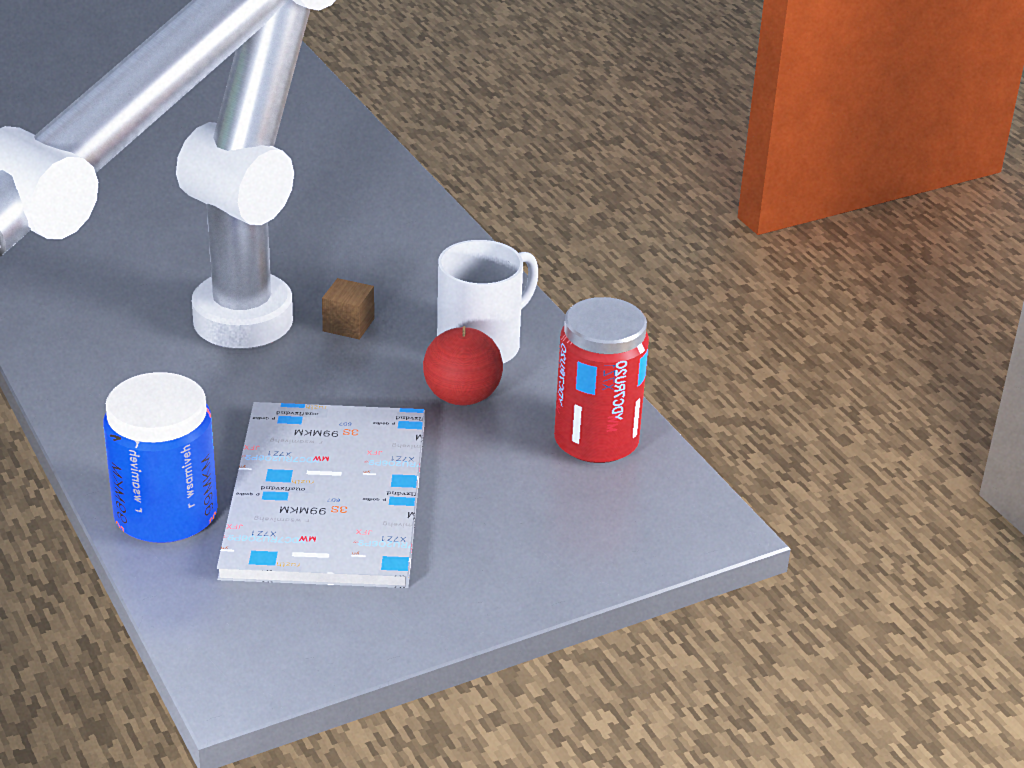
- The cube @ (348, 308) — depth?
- Around 1.88 m
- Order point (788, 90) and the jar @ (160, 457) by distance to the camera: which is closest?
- The jar @ (160, 457)
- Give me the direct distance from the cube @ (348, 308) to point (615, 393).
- Around 0.32 m
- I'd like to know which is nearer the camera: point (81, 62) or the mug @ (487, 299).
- The mug @ (487, 299)
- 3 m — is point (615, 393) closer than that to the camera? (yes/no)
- Yes
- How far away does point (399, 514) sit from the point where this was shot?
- Around 1.66 m
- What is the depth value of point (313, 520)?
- Around 1.65 m
